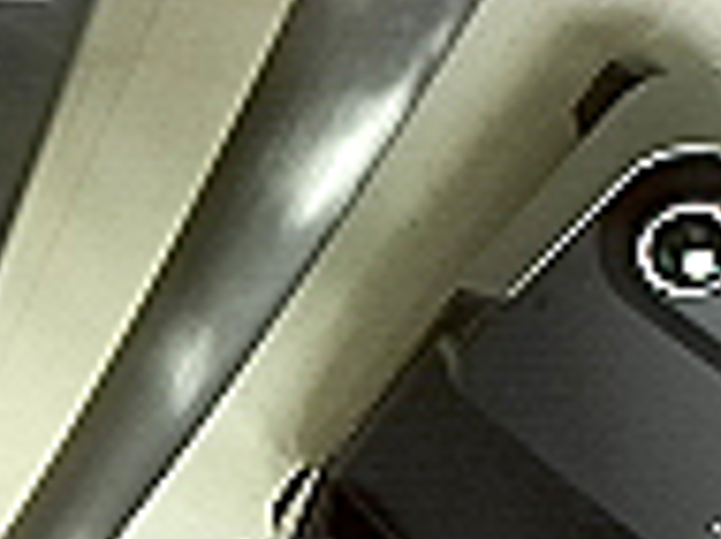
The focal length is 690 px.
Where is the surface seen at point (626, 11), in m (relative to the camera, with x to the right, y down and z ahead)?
(0.227, -0.221, 0.587)

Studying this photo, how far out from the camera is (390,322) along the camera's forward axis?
2.550 ft

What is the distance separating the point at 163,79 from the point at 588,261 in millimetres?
542

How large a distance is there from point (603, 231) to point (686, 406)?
0.120 meters

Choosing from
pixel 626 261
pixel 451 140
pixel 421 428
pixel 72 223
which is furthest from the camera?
pixel 72 223

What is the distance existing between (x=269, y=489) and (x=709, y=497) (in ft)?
2.152

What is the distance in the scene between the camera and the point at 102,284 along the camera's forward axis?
2.978 ft

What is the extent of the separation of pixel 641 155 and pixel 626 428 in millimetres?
170

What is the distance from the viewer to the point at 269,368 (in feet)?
2.838

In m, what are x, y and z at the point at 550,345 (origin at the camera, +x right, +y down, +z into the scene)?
(0.120, 0.048, 0.429)

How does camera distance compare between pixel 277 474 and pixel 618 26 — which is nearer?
pixel 618 26

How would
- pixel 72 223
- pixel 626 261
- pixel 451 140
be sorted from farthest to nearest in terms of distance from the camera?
1. pixel 72 223
2. pixel 451 140
3. pixel 626 261

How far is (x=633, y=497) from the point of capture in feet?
1.433

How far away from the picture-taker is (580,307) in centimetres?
41.3

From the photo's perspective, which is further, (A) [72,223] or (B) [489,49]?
(A) [72,223]

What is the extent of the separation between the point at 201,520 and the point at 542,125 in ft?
2.503

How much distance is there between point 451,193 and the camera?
0.693m

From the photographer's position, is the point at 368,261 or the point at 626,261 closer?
the point at 626,261

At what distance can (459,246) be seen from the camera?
0.712m

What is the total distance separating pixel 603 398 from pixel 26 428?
960mm

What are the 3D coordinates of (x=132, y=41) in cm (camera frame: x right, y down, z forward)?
(-24.6, -24.7, 75.8)

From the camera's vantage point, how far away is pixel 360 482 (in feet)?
1.962

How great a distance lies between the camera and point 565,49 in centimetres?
61.1
